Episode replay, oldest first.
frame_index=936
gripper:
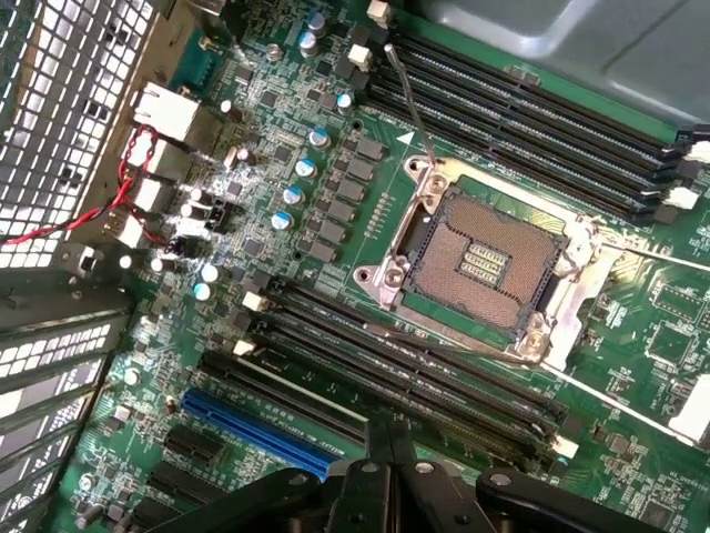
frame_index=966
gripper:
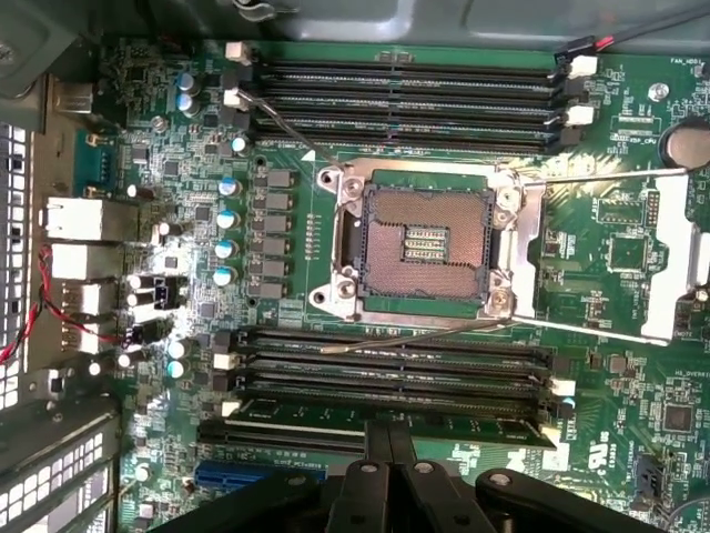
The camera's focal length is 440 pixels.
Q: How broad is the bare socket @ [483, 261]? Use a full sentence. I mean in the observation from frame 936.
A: The physical width of the bare socket @ [483, 261] comes out to 86 mm.
